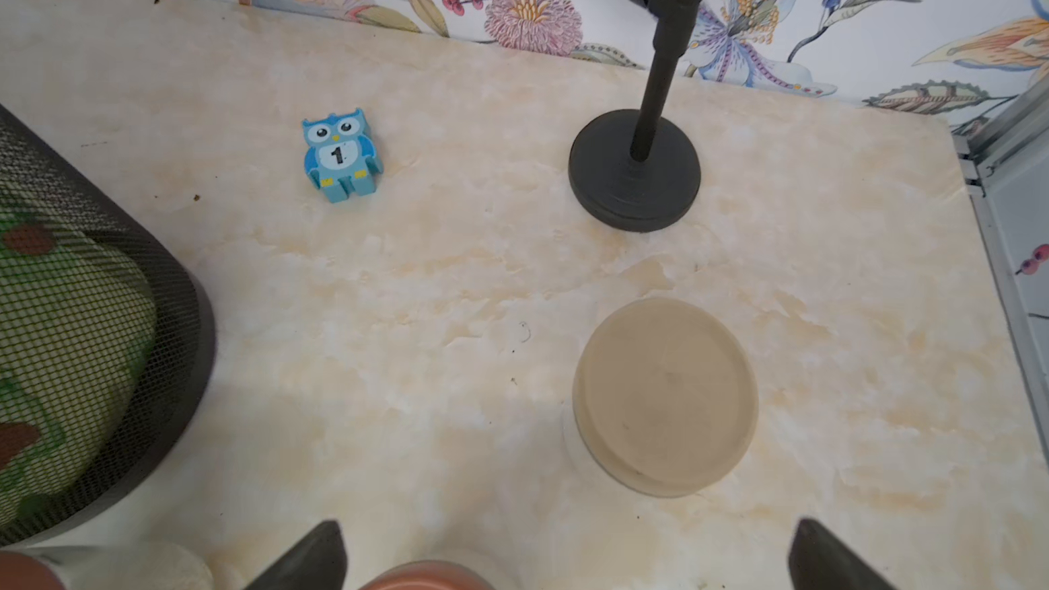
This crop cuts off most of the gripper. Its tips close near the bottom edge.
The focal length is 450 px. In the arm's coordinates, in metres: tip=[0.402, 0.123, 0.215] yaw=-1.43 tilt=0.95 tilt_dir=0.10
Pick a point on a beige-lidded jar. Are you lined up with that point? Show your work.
Beige-lidded jar: at (666, 396)
Where the gripper would land if it went straight down: (546, 553)
Gap right in the picture ≈ 0.048 m
Gap up in the picture ≈ 0.059 m
Picture right, in the arm's axes = (cos(yaw), sin(yaw)) = (cos(-1.43), sin(-1.43)) = (0.140, -0.990)
Picture up, in the arm's axes = (-sin(yaw), cos(yaw)) = (0.990, 0.140)
Move = gap right * picture right + gap up * picture up = 0.048 * (0.140, -0.990) + 0.059 * (0.990, 0.140) = (0.065, -0.039) m
Goal = tip + move = (0.402, 0.123) + (0.065, -0.039) = (0.467, 0.084) m
Length of the move = sqrt(0.065^2 + (-0.039)^2) = 0.076 m
Lined up (within 0.02 m)? 0.076 >= 0.02, so no
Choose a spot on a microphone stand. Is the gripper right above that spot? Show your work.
Microphone stand: at (634, 171)
Where the gripper would land if it went straight down: (546, 553)
Gap right in the picture ≈ 0.064 m
Gap up in the picture ≈ 0.263 m
Picture right, in the arm's axes = (cos(yaw), sin(yaw)) = (cos(-1.43), sin(-1.43)) = (0.140, -0.990)
Picture up, in the arm's axes = (-sin(yaw), cos(yaw)) = (0.990, 0.140)
Move = gap right * picture right + gap up * picture up = 0.064 * (0.140, -0.990) + 0.263 * (0.990, 0.140) = (0.269, -0.027) m
Goal = tip + move = (0.402, 0.123) + (0.269, -0.027) = (0.671, 0.096) m
Length of the move = sqrt(0.269^2 + (-0.027)^2) = 0.270 m
Lined up (within 0.02 m)? 0.270 >= 0.02, so no
